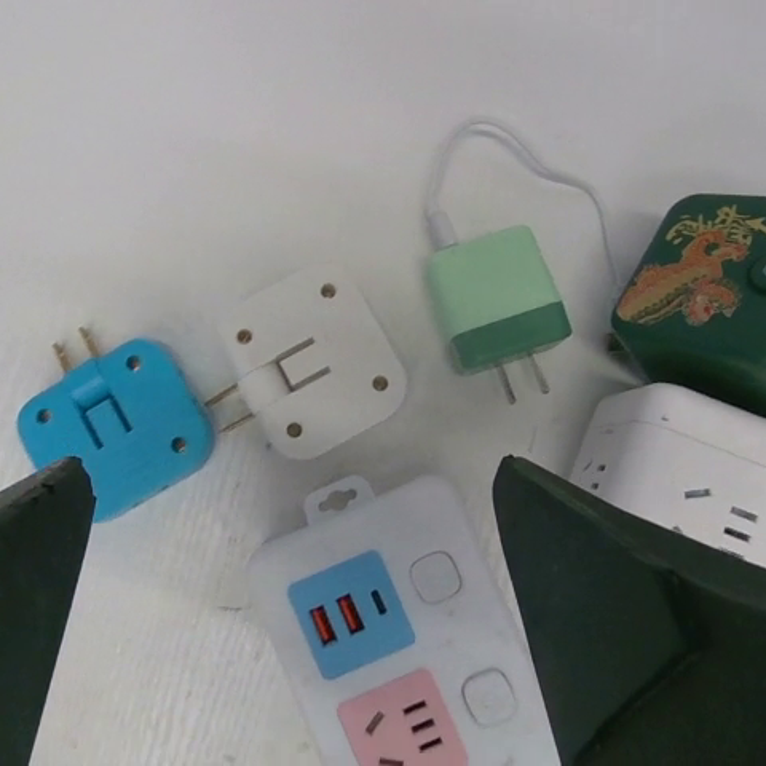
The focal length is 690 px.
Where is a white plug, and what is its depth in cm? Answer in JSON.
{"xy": [396, 634], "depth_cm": 22.8}
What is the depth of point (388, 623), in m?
0.229
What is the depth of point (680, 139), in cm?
27.8
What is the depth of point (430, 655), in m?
0.227
